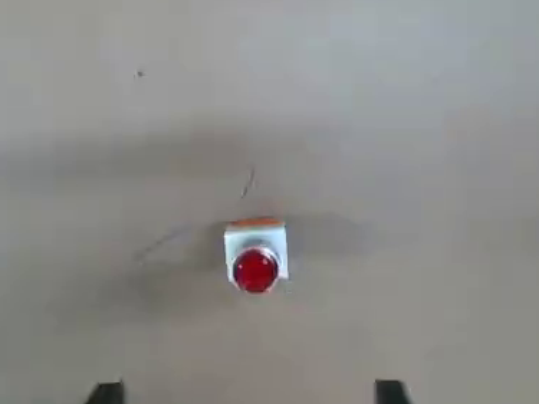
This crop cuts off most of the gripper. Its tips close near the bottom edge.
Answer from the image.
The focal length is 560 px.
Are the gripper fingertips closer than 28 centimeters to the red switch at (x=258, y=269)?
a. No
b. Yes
b.
